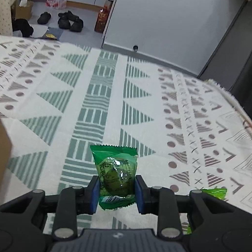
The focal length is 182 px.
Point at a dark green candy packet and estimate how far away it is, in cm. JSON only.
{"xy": [115, 168], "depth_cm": 13.8}
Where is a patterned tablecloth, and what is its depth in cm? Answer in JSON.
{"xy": [94, 109], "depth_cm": 35.4}
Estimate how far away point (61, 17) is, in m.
1.636
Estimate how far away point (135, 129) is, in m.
0.350
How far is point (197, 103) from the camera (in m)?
0.460
